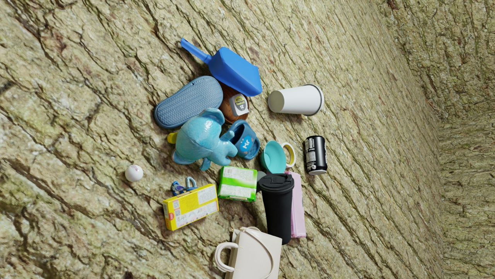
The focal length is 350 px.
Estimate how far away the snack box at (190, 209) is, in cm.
91.2
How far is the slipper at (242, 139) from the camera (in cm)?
108.1
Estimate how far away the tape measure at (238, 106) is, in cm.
106.8
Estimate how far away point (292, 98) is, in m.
1.300
